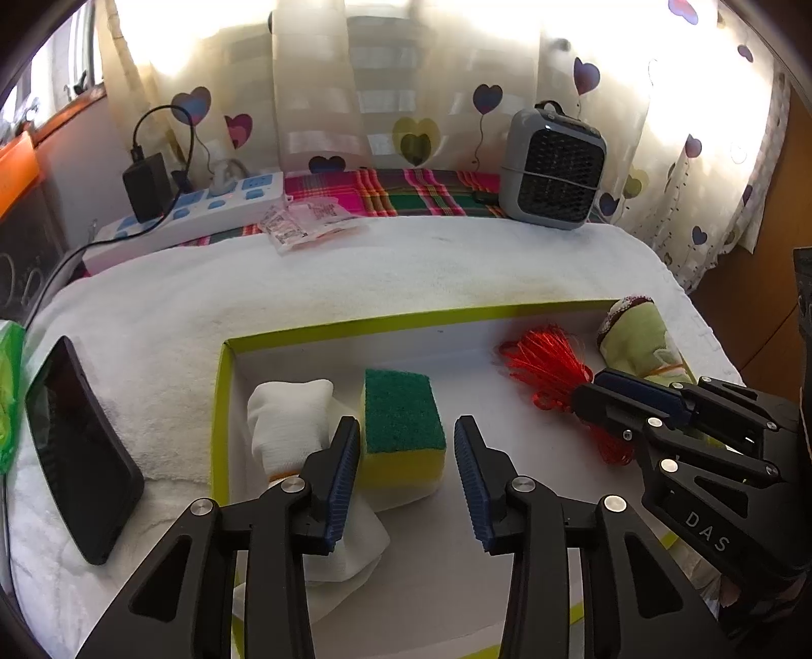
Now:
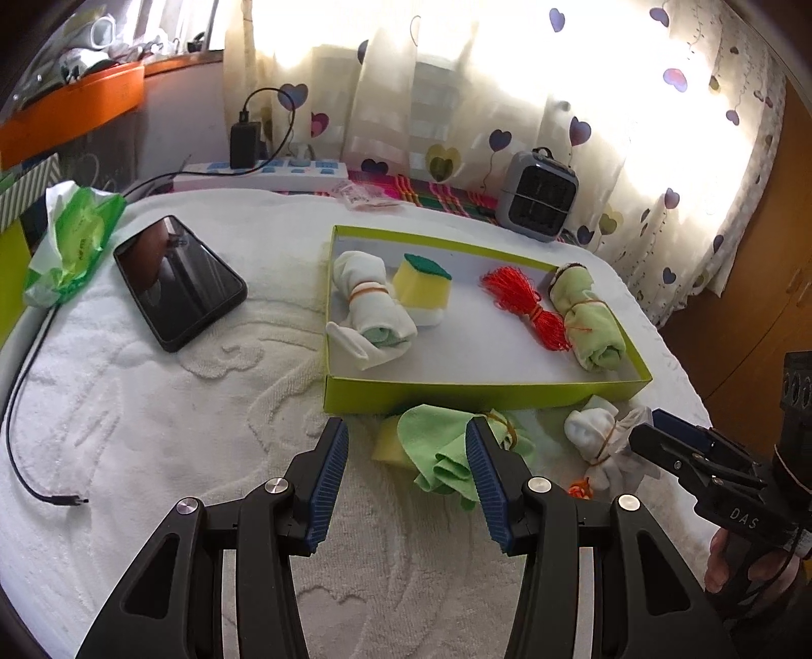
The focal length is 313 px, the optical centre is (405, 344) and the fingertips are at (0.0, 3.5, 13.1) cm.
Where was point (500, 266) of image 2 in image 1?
[527, 327]
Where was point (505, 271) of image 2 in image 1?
[537, 340]
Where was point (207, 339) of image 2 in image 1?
[124, 553]
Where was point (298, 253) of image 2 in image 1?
[197, 379]
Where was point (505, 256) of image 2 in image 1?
[531, 308]
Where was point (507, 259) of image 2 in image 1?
[535, 311]
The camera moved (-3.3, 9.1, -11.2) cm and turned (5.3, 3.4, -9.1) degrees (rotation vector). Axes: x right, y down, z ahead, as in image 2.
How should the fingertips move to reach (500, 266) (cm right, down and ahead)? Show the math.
Match in image 1: (527, 327)
Lens distortion: small
Without the rotation = (527, 327) rotated by (-5.3, -3.4, 9.1) degrees = (505, 374)
Parallax in y = 374 - 266 = 108 px
Pixels from centre = 374 - 344 = 30 px
Depth = (focal length * move down - pixels from centre * move ahead) / parallax = (313 * 9.1 - 30 * (-11.2)) / 108 = (2848.3 - (-336)) / 108 = 3184.3 / 108 = 29.5 cm
Right of the camera ≈ 9.5 cm
Down from the camera ≈ -7.8 cm
From the fingertips = (right, down, depth) - fingertips = (9.5, -7.8, 29.5) - (0.0, 3.5, 13.1) = (9.5, -11.3, 16.4) cm
If I closed now, would that point be between the fingertips? no
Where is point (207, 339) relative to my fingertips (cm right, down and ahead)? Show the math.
Match in image 1: (124, 553)
Lens distortion: too large to triangulate
Estimated depth ≈ 17.6 cm
Right of the camera ≈ -13.0 cm
Down from the camera ≈ -0.3 cm
From the fingertips = (right, down, depth) - fingertips = (-13.0, -0.3, 17.6) - (0.0, 3.5, 13.1) = (-13.0, -3.8, 4.5) cm
If I closed now, would that point be between the fingertips? no
